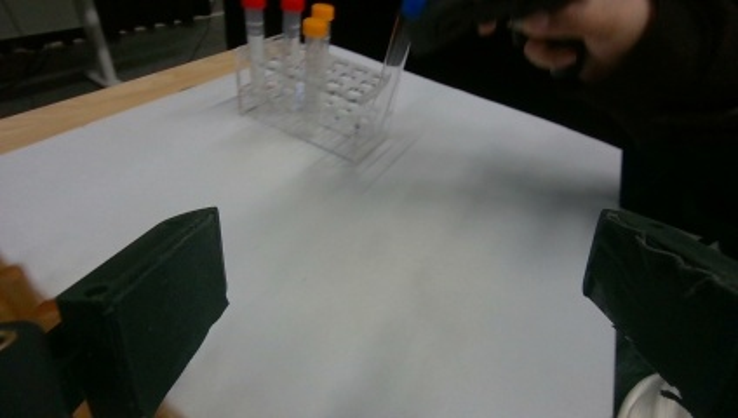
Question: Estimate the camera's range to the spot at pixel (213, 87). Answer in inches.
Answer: 18.5in

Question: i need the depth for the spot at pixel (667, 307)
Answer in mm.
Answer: 67mm

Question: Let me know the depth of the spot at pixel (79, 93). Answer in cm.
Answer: 154.0cm

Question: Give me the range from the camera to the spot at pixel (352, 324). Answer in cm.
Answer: 25.2cm

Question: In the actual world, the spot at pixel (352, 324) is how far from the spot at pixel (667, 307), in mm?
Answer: 205mm

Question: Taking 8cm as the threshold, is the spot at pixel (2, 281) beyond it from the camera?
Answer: yes

